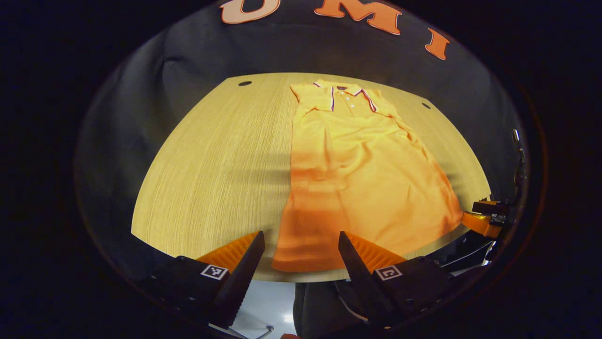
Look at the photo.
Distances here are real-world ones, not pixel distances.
The Euclidean distance from pixel x=200, y=110 to pixel x=330, y=199 measures 46.7 centimetres.
Relative to the camera, pixel x=282, y=246 sits at a depth of 16.0 centimetres.
The distance between the lens and pixel x=200, y=110 is 35.9 centimetres.
Straight-line distance, pixel x=202, y=205 to pixel x=311, y=170: 17.9 centimetres.
